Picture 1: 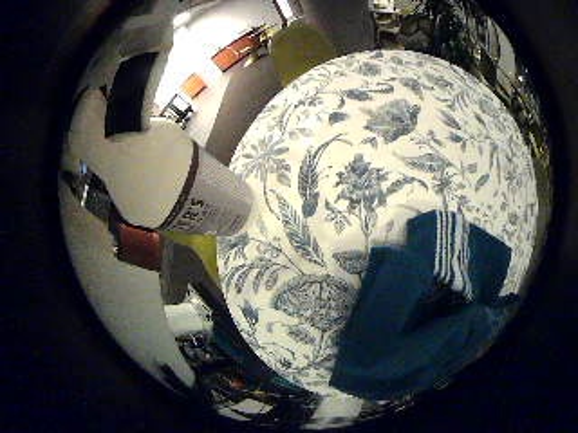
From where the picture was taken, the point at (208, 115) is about 227 centimeters away.
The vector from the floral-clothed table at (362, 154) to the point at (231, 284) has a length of 29 centimeters.
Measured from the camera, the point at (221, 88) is 270 centimeters away.
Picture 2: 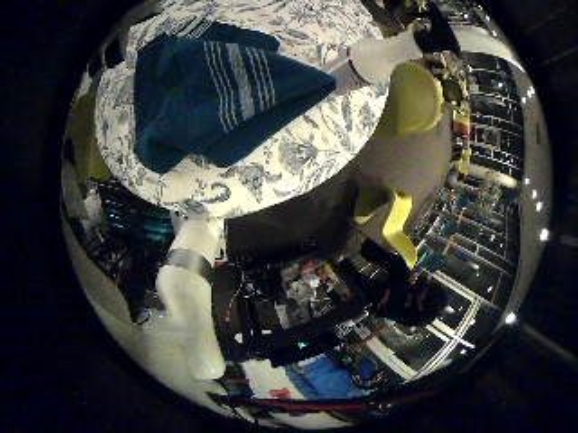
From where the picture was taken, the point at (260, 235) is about 115 centimeters away.
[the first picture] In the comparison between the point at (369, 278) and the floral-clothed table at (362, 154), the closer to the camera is the point at (369, 278).
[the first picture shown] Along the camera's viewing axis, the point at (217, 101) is 237 centimeters out.
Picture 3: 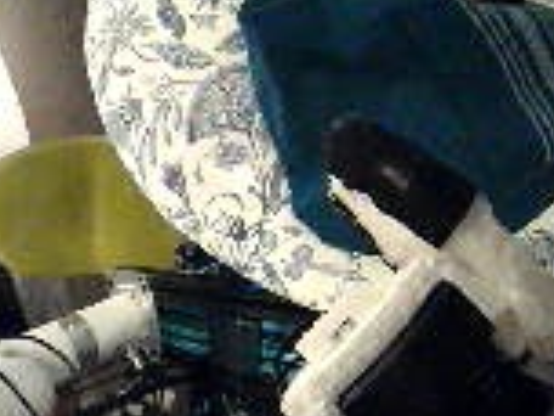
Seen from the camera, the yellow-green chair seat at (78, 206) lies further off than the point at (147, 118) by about 45 centimeters.
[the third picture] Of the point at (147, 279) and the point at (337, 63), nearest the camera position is the point at (337, 63).
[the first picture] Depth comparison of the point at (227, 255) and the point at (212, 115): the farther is the point at (212, 115).
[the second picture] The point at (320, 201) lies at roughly 134 centimeters from the camera.
